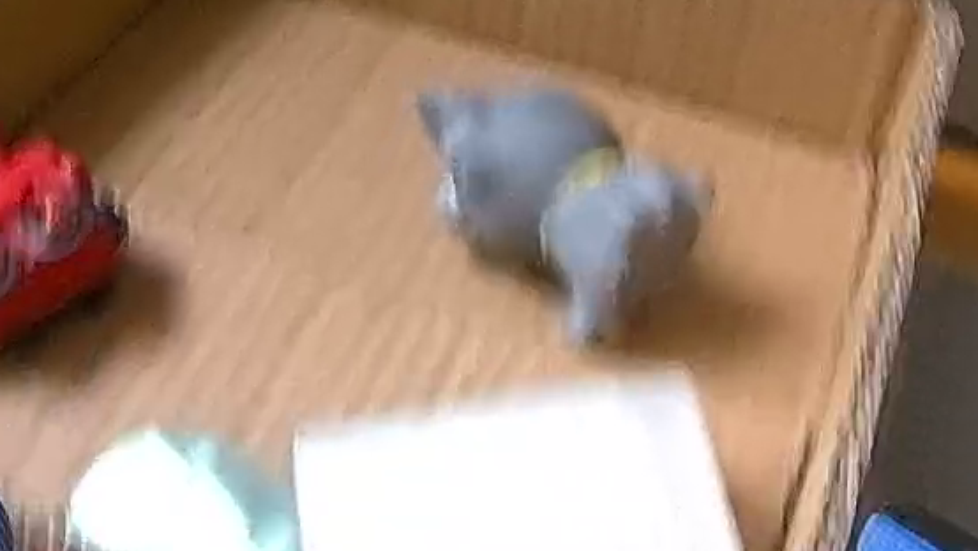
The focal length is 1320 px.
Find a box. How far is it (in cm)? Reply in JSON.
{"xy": [233, 15], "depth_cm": 43.2}
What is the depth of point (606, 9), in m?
0.399
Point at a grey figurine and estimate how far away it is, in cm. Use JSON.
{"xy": [537, 189], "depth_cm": 32.7}
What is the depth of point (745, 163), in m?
0.394
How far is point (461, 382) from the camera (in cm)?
32.5
